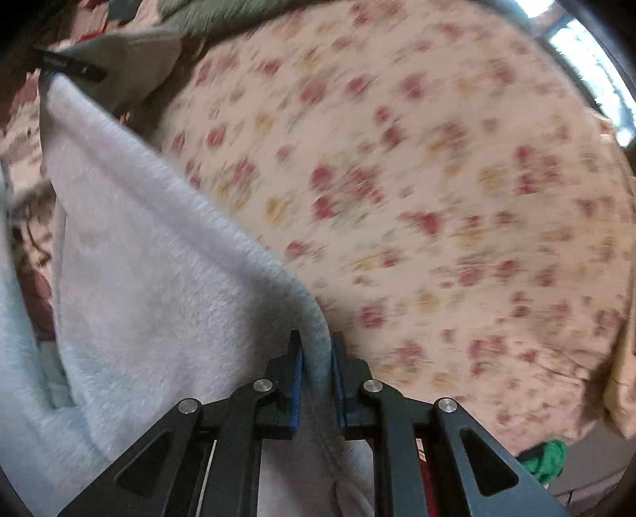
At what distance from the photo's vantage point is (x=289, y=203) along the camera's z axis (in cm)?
23.7

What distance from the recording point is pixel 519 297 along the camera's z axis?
22.2 centimetres

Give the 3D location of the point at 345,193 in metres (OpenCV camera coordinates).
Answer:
(0.029, -0.075, 0.227)

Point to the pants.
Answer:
(159,255)

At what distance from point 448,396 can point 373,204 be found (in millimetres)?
243

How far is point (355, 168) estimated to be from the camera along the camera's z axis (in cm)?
22.2

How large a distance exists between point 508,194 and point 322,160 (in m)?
0.205

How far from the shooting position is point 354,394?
7.5cm

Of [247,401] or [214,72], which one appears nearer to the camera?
[247,401]

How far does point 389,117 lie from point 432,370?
27.7 centimetres

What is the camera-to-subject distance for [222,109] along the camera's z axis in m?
0.236

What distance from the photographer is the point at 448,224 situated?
21.9 cm

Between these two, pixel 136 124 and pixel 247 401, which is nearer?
pixel 247 401

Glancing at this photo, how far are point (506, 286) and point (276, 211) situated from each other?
278 millimetres

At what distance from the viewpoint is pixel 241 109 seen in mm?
233

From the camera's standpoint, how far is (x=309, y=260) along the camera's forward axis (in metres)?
0.242

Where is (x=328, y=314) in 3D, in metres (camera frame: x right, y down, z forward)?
(0.013, 0.044, 0.245)
